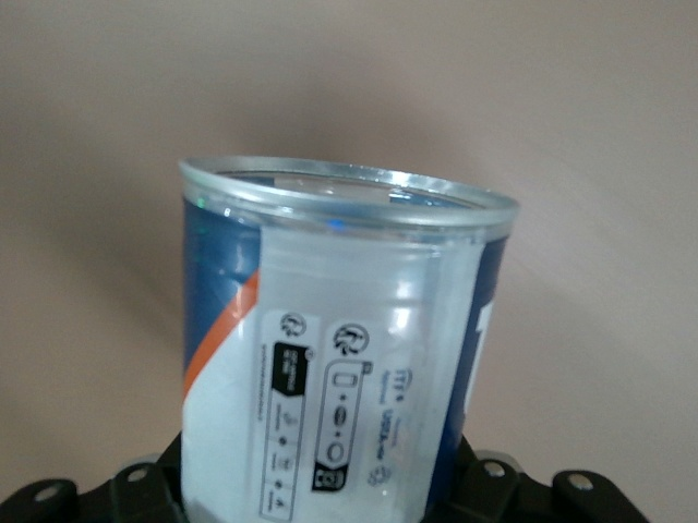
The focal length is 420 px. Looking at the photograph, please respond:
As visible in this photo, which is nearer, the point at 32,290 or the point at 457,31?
the point at 457,31

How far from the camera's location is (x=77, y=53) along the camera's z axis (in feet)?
0.943

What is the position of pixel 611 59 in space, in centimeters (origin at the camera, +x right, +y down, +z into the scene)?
(14.2, -11.2, 22.9)

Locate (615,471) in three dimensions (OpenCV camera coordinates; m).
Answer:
(0.176, 0.139, 0.279)

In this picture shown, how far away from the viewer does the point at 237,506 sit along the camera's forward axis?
96 mm

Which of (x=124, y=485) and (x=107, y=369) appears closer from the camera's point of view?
(x=124, y=485)

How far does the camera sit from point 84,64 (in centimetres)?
28.8

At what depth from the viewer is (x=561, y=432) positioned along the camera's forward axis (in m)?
0.280

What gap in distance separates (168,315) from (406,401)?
0.271 m

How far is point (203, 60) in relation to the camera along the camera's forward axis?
0.273 metres

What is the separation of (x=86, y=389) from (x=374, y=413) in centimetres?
35.1

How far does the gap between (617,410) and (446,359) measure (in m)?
0.236

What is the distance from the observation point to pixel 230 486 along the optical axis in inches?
3.80

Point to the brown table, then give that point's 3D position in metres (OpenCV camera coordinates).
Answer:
(567, 98), at (0.122, -0.094, 0.237)

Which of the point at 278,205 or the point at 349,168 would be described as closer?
the point at 278,205

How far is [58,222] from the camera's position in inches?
12.59

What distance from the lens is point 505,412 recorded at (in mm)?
285

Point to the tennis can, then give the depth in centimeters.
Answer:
(339, 361), 8.9 centimeters

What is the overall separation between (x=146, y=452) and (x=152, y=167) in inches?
9.33
